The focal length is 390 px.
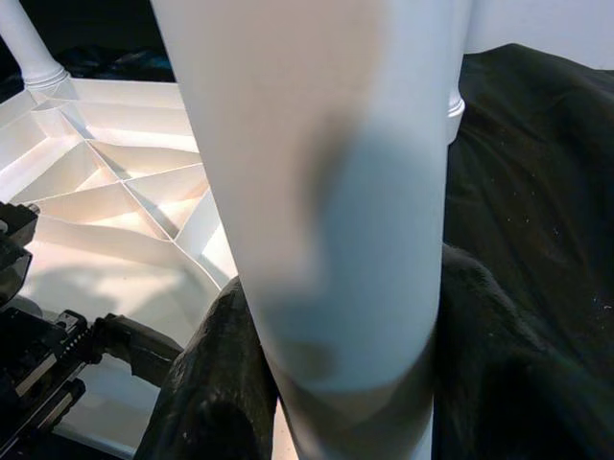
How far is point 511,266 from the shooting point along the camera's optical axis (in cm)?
27.5

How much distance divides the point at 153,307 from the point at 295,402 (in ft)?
0.655

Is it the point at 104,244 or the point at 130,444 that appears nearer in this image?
the point at 130,444

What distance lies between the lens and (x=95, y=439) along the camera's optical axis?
186 millimetres

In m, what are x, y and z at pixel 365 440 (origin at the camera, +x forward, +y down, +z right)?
(0.069, 0.038, 0.010)

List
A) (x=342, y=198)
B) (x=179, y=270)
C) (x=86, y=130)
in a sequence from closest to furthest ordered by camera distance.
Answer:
1. (x=342, y=198)
2. (x=179, y=270)
3. (x=86, y=130)

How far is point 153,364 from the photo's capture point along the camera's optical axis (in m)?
0.179

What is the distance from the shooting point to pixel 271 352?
0.063 meters

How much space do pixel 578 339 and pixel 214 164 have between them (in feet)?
0.885

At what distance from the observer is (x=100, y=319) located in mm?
191

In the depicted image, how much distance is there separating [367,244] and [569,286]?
0.271 metres

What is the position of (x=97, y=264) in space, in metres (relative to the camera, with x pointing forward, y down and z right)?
(0.267, 0.027, -0.144)

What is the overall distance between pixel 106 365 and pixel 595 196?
0.365m

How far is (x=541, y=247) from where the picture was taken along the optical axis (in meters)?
0.283

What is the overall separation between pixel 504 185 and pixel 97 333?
0.316 m

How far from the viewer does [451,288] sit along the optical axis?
0.219 feet

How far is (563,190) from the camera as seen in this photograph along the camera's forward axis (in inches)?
12.52

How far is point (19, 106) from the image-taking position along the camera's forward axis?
409 millimetres

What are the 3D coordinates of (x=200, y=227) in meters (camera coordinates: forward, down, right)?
(0.276, 0.001, -0.076)

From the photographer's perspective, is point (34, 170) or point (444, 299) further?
point (34, 170)

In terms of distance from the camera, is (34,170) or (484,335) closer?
(484,335)

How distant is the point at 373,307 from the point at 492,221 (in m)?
0.281

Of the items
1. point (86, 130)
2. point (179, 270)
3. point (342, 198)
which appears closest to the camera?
point (342, 198)
